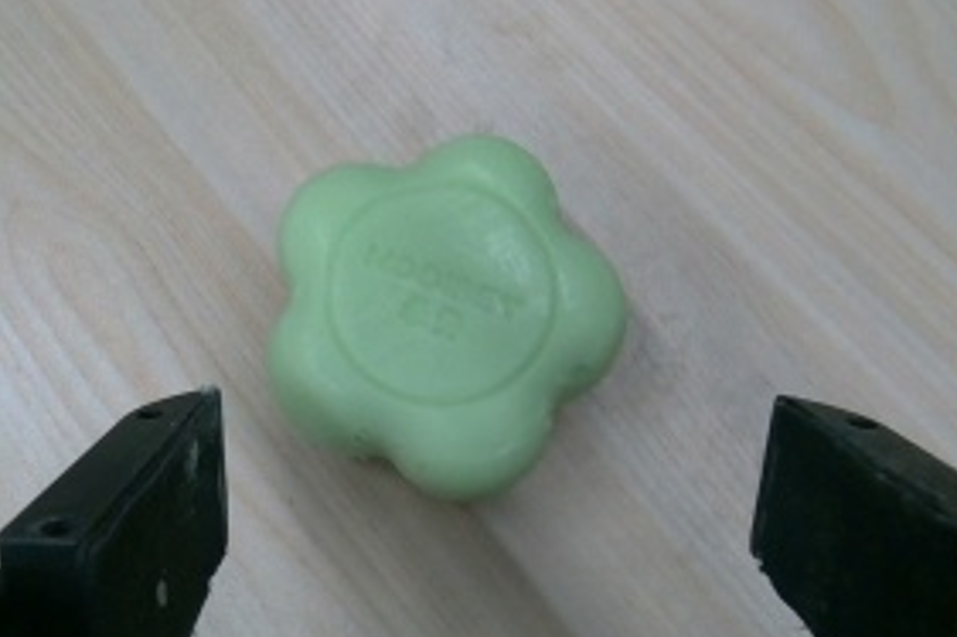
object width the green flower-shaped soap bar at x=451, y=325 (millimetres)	60
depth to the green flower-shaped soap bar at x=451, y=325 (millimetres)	123
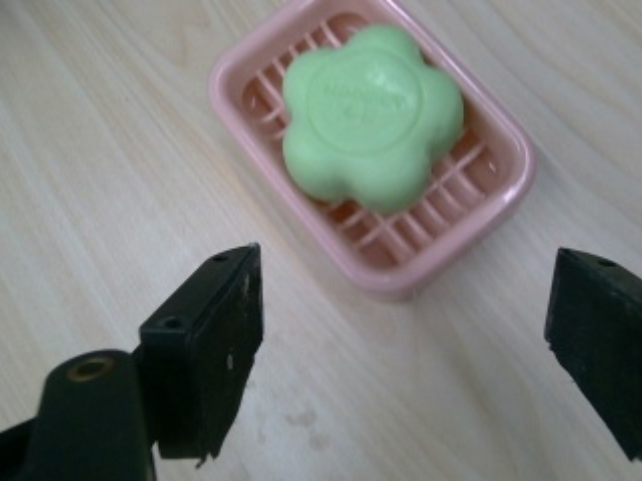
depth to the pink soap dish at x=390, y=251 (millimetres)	175
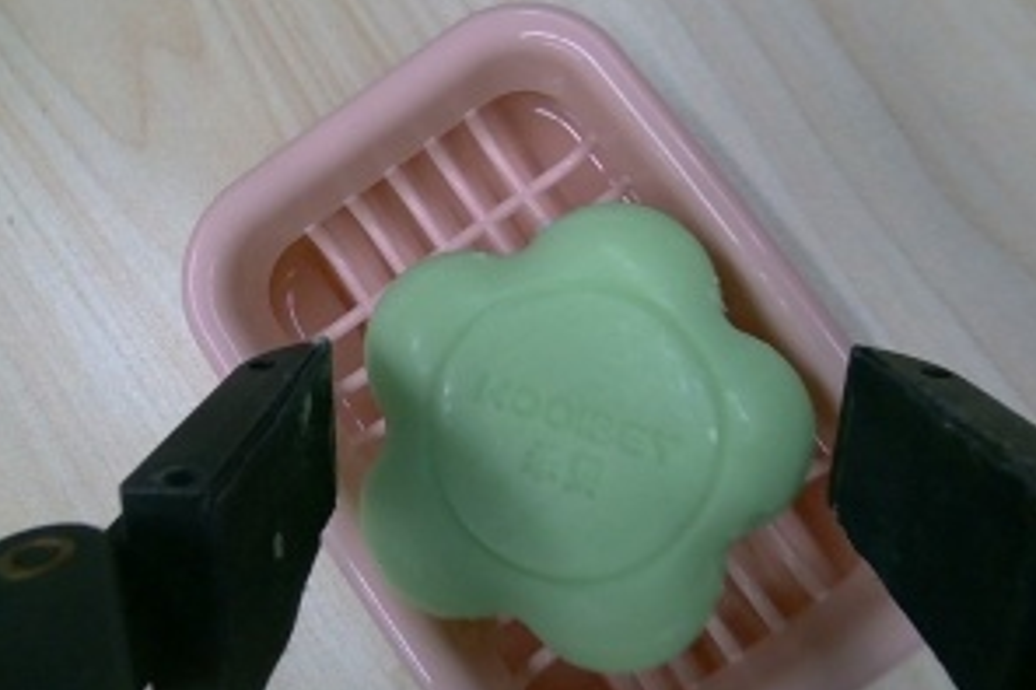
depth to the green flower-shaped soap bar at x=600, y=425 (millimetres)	98
